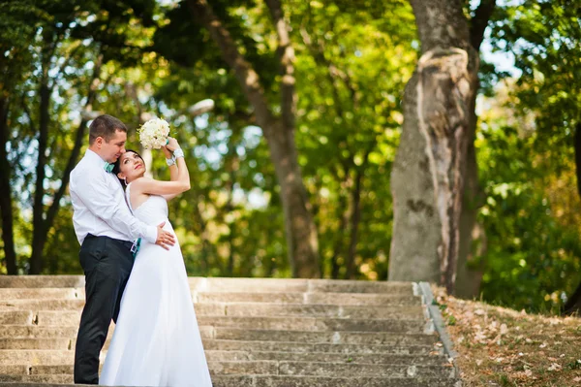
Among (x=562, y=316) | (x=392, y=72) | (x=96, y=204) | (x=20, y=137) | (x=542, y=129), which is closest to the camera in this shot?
(x=96, y=204)

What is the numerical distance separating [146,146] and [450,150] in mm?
8694

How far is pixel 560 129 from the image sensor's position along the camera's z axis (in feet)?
86.4

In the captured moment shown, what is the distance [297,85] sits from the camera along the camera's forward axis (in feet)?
139

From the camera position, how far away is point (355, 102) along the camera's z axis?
4133cm

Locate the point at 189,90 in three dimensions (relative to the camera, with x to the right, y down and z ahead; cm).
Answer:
(-242, -245, 3479)

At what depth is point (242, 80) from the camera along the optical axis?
28.2 meters

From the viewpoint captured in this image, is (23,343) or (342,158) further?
(342,158)

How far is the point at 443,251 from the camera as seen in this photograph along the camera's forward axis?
19.8m

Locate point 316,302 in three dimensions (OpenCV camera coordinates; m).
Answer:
(0.30, 1.26, 16.93)

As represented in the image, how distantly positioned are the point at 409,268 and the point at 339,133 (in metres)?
19.6

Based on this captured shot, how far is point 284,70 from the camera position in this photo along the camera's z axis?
30833 mm

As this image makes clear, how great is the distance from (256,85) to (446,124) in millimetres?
9064

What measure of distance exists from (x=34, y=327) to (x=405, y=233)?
6869mm

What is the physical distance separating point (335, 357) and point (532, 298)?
1317cm

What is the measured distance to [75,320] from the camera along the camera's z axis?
15.1 meters

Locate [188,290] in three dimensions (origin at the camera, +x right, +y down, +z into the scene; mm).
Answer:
(-803, 761, 11456)

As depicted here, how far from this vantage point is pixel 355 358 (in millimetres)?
14221

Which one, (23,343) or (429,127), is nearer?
(23,343)

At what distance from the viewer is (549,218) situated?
30.6 m

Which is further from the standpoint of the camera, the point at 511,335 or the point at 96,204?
the point at 511,335

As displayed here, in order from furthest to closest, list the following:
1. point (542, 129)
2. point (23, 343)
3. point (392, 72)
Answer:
point (392, 72)
point (542, 129)
point (23, 343)

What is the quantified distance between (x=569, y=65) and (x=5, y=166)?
41.8 ft
